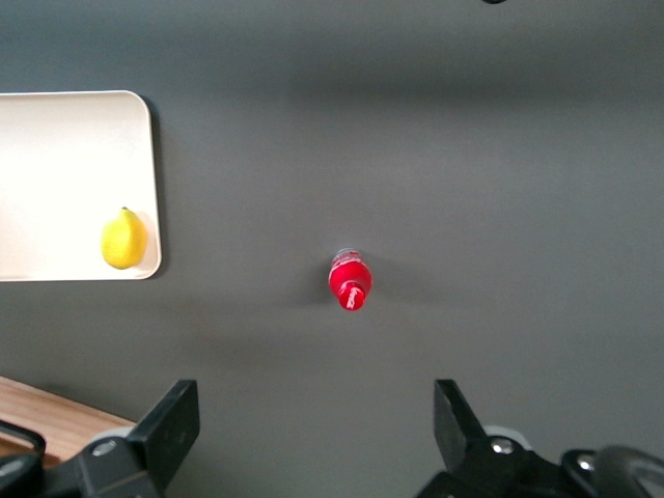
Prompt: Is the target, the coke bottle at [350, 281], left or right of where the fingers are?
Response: Right

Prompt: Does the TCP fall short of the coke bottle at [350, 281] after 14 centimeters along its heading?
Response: Yep

